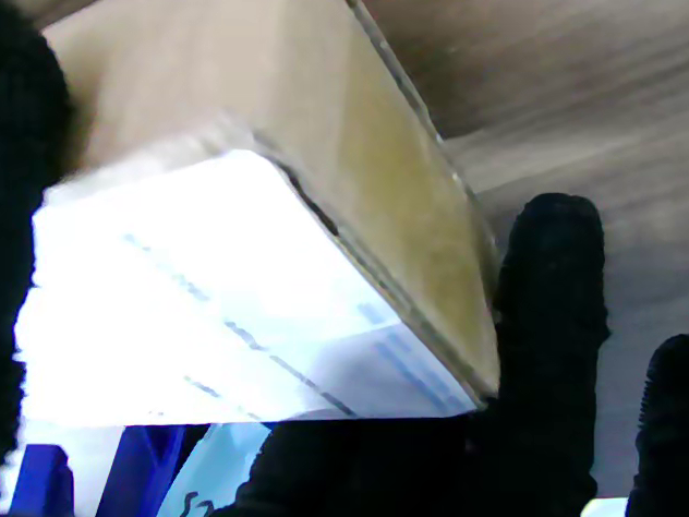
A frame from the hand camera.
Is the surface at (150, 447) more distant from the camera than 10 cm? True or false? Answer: True.
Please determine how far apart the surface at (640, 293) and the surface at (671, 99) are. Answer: 7.8 cm.
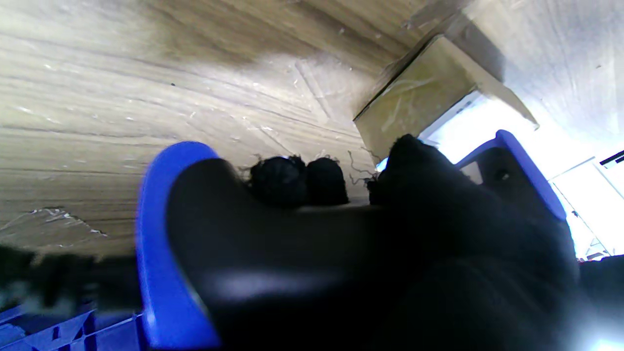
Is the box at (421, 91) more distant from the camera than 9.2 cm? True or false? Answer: True.
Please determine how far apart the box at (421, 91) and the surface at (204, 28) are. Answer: 12.3 cm.
